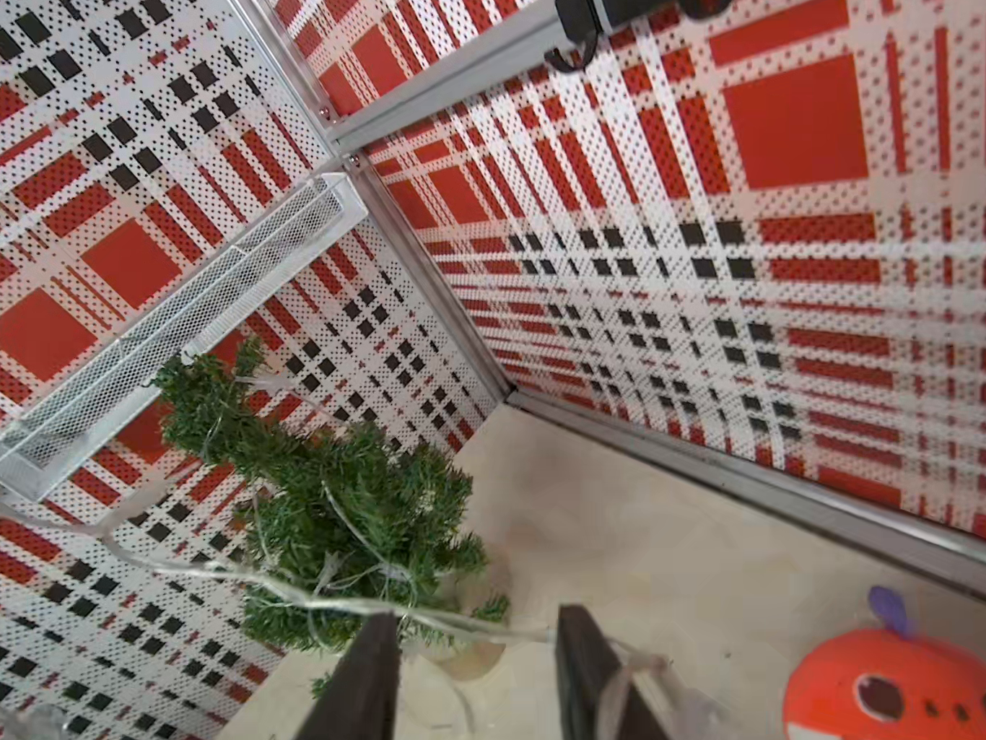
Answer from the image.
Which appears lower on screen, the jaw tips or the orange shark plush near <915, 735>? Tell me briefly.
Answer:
The orange shark plush near <915, 735> is lower in the frame.
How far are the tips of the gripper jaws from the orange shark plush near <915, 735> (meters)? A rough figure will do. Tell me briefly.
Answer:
It measures 0.33 meters.
